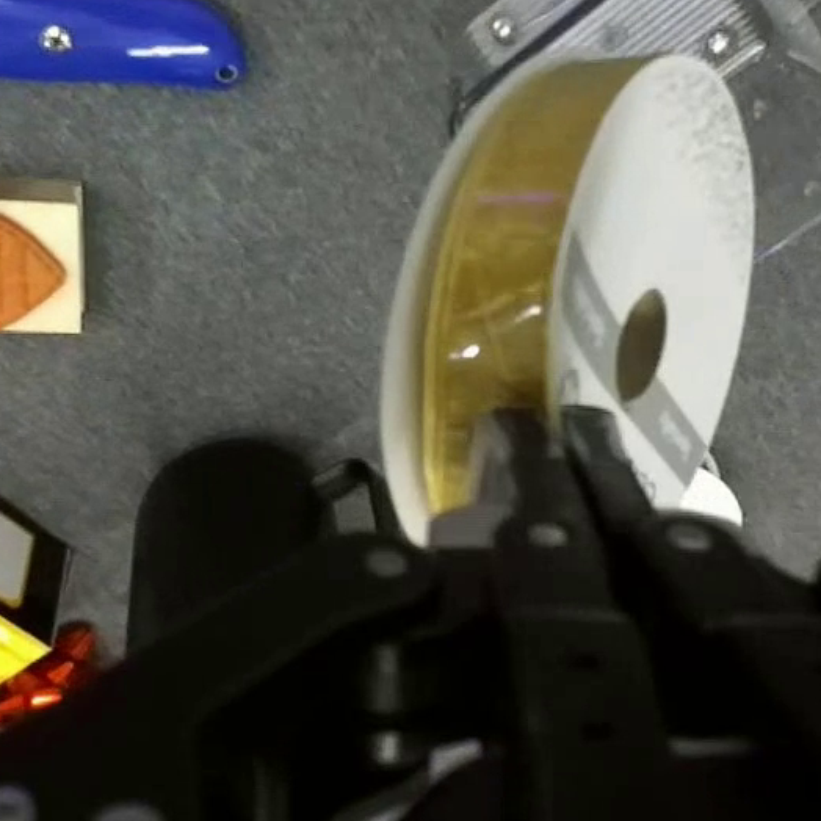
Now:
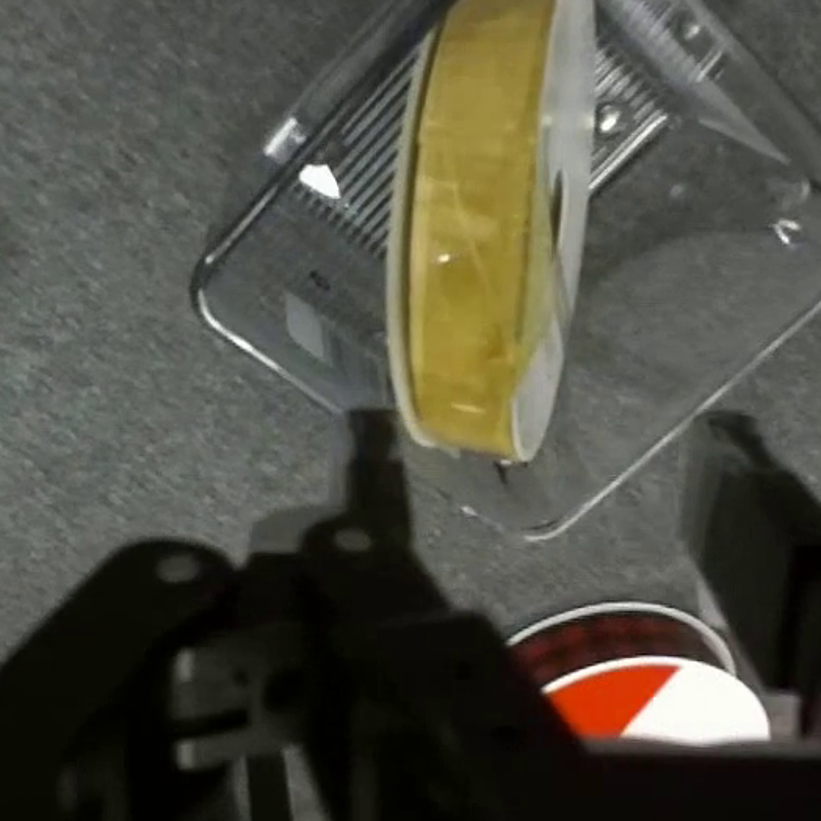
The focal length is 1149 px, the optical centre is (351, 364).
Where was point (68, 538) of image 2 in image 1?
[249, 305]
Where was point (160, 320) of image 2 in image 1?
[361, 144]
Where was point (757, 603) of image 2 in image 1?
on the gripper
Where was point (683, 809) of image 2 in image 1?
on the gripper
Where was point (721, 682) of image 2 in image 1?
[711, 490]
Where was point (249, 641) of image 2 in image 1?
on the gripper
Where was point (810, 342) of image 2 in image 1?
out of view
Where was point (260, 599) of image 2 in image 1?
on the gripper
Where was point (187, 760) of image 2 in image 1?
on the gripper
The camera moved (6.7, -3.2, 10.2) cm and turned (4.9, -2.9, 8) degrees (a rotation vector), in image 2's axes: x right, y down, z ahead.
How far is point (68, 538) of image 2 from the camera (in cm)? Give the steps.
In image 1: (249, 305)
Lens distortion: small
Without the rotation = (249, 305) rotated by (-4.9, 2.9, -8) degrees = (307, 414)
Parallax in x = 307 - 68 = 239 px
Pixels from centre = 307 - 351 = -44 px
Depth = (focal length * move right - pixels from centre * move ahead) / parallax = (1149 * 6.7 - (-44) * 10.2) / 239 = (7698.3 - (-448.8)) / 239 = 8147.1 / 239 = 34.1 cm
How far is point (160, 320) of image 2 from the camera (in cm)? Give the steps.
In image 1: (361, 144)
Lens distortion: small
Without the rotation = (361, 144) rotated by (-4.9, 2.9, -8) degrees = (395, 241)
Parallax in x = 395 - 160 = 235 px
Pixels from centre = 395 - 351 = 44 px
Depth = (focal length * move right - pixels from centre * move ahead) / parallax = (1149 * 6.7 - 44 * 10.2) / 235 = (7698.3 - 448.8) / 235 = 7249.5 / 235 = 30.8 cm
